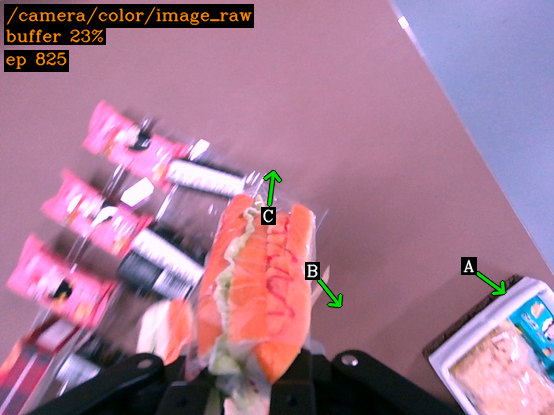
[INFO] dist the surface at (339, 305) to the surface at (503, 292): 26.2 centimetres.
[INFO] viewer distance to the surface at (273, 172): 47.9 centimetres.
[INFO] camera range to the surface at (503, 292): 51.9 centimetres.
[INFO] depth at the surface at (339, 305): 50.1 centimetres.
